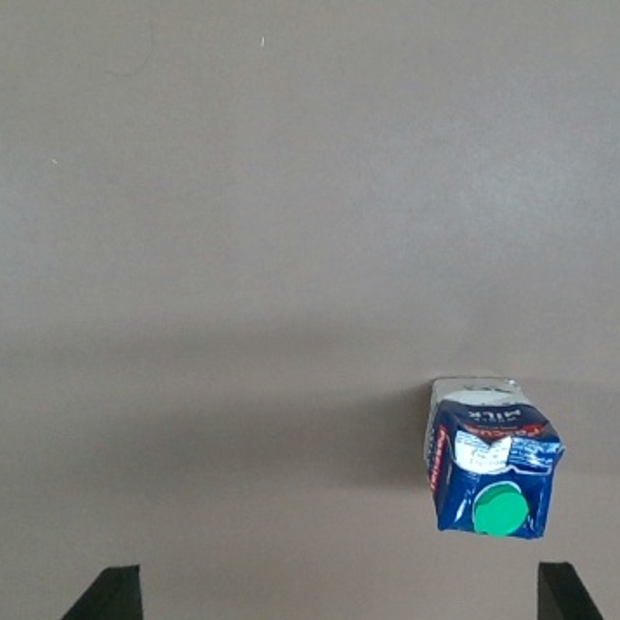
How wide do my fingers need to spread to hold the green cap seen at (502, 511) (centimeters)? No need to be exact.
That'd be about 3 centimeters.
